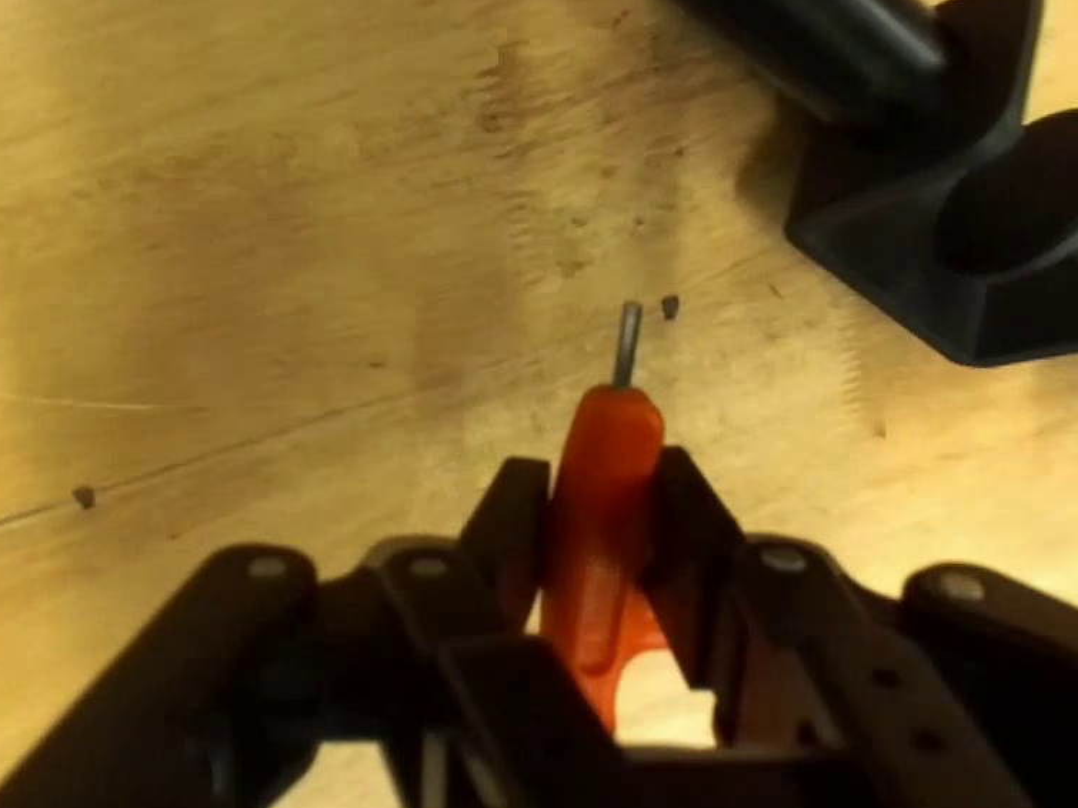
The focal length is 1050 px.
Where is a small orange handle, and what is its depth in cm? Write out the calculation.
Pixel: (598, 624)
Opposite edges: (544, 559), (647, 558)
Size in pixels = √((647 − 544)² + (559 − 558)²) = 103 px
Physical size ≈ 1.5 cm
Depth = focal length × physical size / size in pixels = 1050 × 1.5 / 103 = 15.3 cm
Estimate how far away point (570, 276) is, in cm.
25.6
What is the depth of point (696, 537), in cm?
14.2
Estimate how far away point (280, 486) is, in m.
0.263
